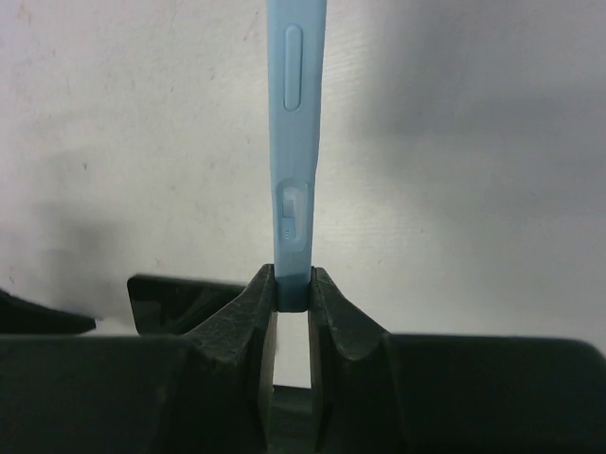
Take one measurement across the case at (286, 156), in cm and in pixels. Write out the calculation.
Actual span ≈ 1.3 cm
Opposite edges: (269, 156), (317, 156)
Span in the image = 317 - 269 = 48 px
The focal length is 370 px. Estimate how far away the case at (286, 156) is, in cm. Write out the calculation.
Distance from the camera = focal length × actual span / span in the image = 370 × 1.3 / 48 = 10.0 cm
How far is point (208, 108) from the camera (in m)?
0.28
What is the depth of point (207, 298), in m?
0.33
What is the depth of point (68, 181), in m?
0.34
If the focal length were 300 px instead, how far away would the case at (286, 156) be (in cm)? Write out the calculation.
Distance from the camera = focal length × actual span / span in the image = 300 × 1.3 / 48 = 8.1 cm
